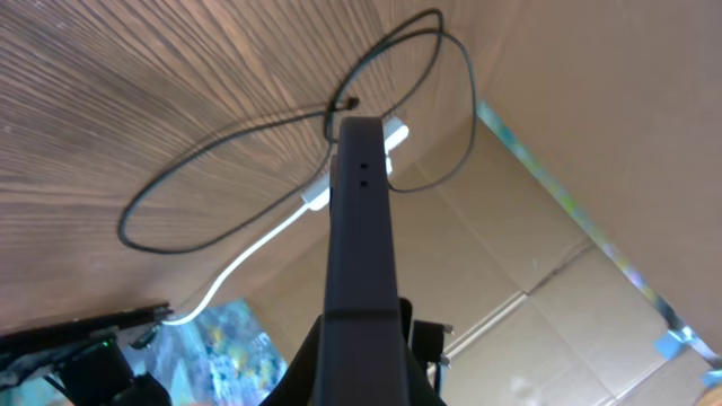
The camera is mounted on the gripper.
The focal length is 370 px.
Operator: Estimate the camera's range to the spot at pixel (x=252, y=279).
Robot: Around 85.8 centimetres
Operator: The spot at pixel (x=490, y=196) farther than the spot at pixel (x=174, y=18) by?
Robot: Around 75.3 centimetres
Operator: Estimate the distance that separates the spot at pixel (x=177, y=70) and the spot at pixel (x=252, y=279).
Robot: Around 68.6 centimetres
Operator: Estimate the true distance between the spot at pixel (x=130, y=149) and the spot at pixel (x=212, y=139).
Robot: Around 7.0 centimetres
Operator: How far is the spot at pixel (x=212, y=139) from me, looking through this camera?
Robot: Around 32.5 centimetres
Operator: The spot at pixel (x=490, y=196) from the spot at pixel (x=502, y=210), distance?
Robot: Around 4.7 centimetres
Operator: The spot at pixel (x=130, y=149) or the spot at pixel (x=502, y=210), farther from camera?
Robot: The spot at pixel (x=502, y=210)
